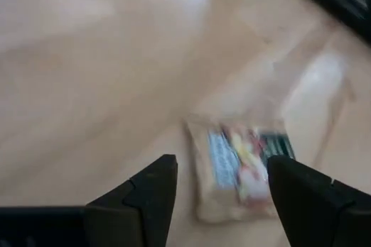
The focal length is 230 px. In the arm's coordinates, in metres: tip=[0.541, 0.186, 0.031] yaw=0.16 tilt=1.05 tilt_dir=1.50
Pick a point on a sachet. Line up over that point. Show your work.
Sachet: pixel (241, 170)
Going straight down, the gripper lands at: (205, 176)
Offset right in the picture ≈ 0.022 m
Offset up in the picture ≈ 0.008 m
Picture right, in the arm's axes = (cos(yaw), sin(yaw)) = (cos(0.16), sin(0.16)) = (0.987, 0.159)
Picture up, in the arm's axes = (-sin(yaw), cos(yaw)) = (-0.159, 0.987)
Move = offset right × picture right + offset up × picture up = 0.022 × (0.987, 0.159) + 0.008 × (-0.159, 0.987) = (0.020, 0.011) m
Target = tip + move = (0.541, 0.186) + (0.020, 0.011) = (0.561, 0.197) m
Length of the move = √(0.020² + 0.011²) = 0.023 m
Lined up to begin with (within 0.02 m)? 0.023 ≥ 0.02, so no
